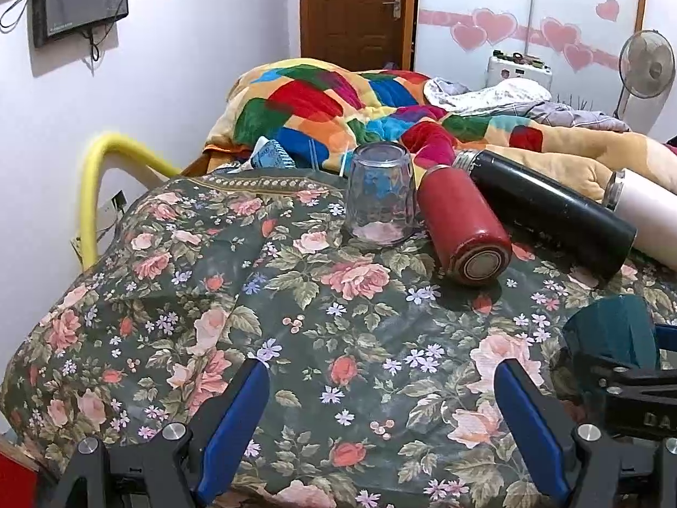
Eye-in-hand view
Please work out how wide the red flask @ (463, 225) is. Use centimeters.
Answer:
5.9
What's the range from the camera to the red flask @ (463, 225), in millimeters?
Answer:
256
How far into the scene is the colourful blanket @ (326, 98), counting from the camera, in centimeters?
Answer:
70.6
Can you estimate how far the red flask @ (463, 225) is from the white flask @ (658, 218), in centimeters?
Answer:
24.4
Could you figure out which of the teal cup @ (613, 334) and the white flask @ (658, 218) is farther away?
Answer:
white flask
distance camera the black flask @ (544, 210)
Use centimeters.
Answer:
29.6
